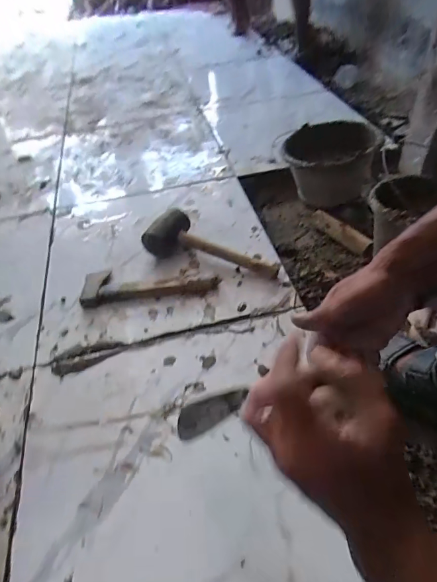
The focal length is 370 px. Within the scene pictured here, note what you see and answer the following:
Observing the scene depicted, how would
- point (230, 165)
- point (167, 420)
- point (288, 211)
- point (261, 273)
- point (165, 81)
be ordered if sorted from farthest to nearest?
point (165, 81)
point (230, 165)
point (288, 211)
point (261, 273)
point (167, 420)

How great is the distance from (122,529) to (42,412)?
0.741 feet

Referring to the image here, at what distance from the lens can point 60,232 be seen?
2.952 feet

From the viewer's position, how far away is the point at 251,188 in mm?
1091

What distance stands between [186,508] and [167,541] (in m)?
0.04

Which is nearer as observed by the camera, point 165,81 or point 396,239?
point 396,239

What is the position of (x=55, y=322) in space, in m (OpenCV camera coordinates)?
(-0.313, 0.060, 0.716)

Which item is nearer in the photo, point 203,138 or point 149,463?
point 149,463

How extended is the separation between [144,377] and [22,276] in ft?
1.39

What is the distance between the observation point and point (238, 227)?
880 millimetres

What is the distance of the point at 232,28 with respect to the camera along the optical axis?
1.81m

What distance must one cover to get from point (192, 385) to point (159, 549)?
0.22 m

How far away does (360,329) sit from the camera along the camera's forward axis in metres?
0.37

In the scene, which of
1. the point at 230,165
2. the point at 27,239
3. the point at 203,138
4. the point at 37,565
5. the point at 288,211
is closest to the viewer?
the point at 37,565

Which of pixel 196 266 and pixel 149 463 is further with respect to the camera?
pixel 196 266

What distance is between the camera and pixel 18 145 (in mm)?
1320

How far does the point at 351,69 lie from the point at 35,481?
179.4 centimetres

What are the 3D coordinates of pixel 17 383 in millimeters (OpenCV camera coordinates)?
(-352, 162, 653)

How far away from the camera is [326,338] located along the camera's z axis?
366 mm

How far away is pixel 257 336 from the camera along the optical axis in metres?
0.67

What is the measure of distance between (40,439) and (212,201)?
685mm

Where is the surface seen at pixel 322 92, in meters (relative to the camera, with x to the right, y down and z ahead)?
(0.455, -0.868, 1.629)

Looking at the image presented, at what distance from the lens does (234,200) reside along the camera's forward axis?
1012 mm
